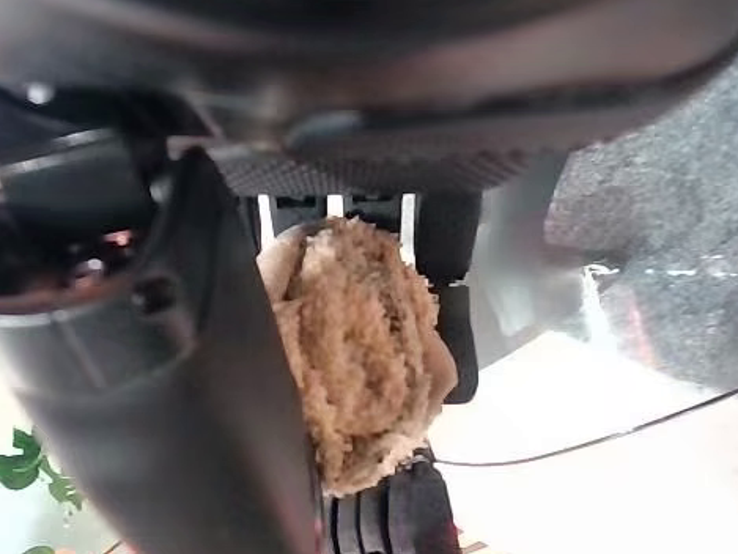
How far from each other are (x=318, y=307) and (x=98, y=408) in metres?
0.06

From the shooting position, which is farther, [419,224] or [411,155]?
[419,224]

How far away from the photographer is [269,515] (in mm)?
76

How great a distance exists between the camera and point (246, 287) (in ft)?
0.23

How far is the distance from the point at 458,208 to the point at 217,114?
3.44 inches

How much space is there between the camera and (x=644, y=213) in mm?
607

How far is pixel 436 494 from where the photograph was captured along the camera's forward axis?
17.3 centimetres

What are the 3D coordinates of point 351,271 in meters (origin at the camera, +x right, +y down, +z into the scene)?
(-0.005, -0.001, 0.115)

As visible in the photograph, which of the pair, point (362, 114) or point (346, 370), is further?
point (346, 370)

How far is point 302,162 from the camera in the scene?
72mm

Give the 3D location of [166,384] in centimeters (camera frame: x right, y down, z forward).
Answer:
(-2.7, 1.4, 5.9)

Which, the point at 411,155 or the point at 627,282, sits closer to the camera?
the point at 411,155

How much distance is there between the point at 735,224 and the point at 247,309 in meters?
0.62

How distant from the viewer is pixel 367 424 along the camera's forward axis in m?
0.10

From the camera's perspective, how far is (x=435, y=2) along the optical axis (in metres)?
0.05

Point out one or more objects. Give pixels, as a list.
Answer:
- cloth (367,350)

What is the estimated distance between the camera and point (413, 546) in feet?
0.53

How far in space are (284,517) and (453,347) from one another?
74mm
